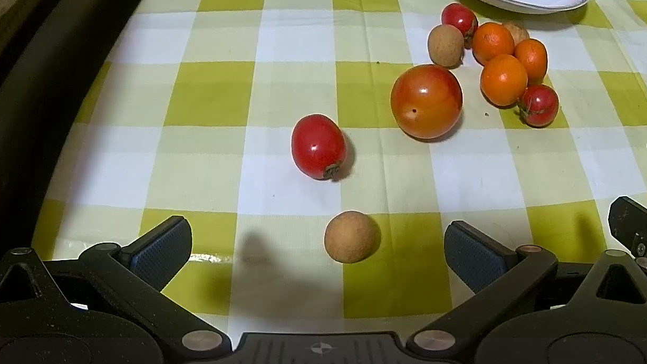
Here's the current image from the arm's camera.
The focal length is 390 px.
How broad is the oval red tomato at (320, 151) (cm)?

2.9 centimetres

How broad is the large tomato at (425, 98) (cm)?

4.3 centimetres

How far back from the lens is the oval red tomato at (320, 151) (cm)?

20.7 centimetres

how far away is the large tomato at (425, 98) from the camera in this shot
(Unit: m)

0.216 metres

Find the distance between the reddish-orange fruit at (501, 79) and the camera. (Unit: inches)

9.5 inches

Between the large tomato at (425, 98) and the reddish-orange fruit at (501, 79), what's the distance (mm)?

68 millimetres

